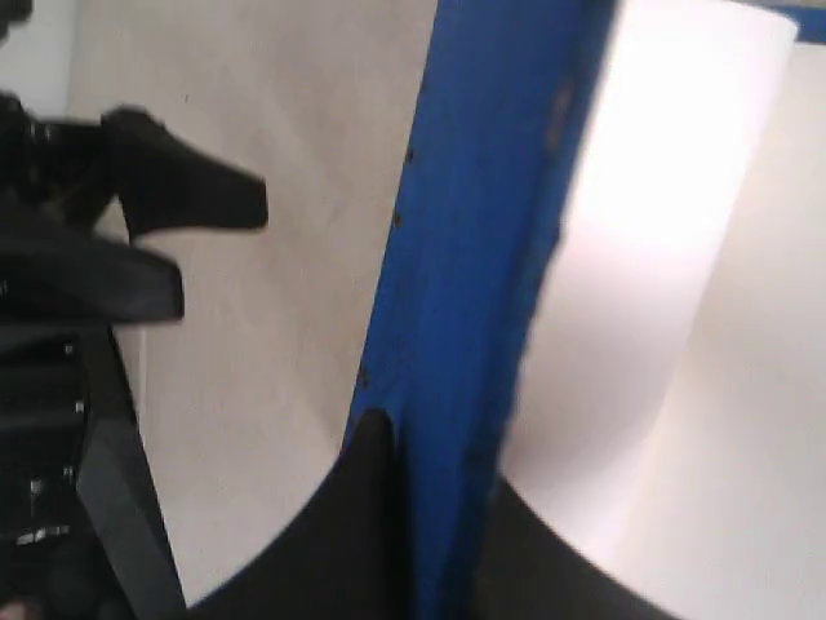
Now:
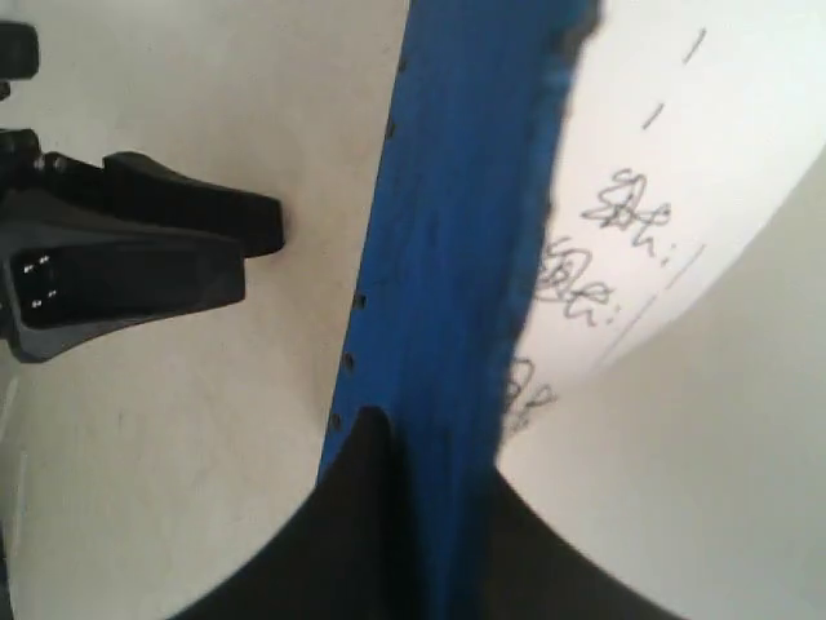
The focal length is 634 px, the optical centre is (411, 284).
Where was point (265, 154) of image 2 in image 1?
out of view
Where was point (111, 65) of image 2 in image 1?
out of view
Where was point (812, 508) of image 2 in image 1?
out of view
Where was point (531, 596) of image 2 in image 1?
on the gripper
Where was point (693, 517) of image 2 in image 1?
out of view
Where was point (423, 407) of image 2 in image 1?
on the gripper
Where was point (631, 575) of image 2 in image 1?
out of view
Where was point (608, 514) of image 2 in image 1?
out of view
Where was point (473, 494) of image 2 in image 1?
on the gripper
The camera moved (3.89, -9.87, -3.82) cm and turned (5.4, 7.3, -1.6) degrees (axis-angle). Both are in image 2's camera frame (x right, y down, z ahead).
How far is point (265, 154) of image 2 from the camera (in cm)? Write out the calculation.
Match in image 1: out of view, so can't triangulate
Estimated depth ≈ 28.8 cm
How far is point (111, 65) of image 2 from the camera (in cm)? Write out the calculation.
Match in image 1: out of view, so can't triangulate
Estimated depth ≈ 45.4 cm
